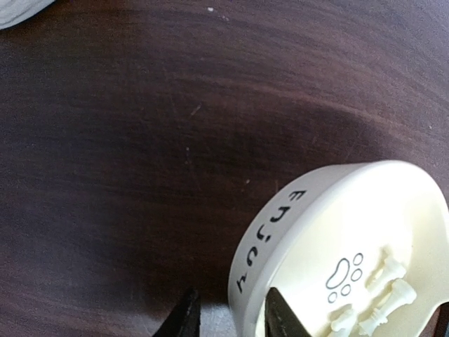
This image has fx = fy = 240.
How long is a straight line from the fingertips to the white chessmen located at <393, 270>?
about 0.095 meters
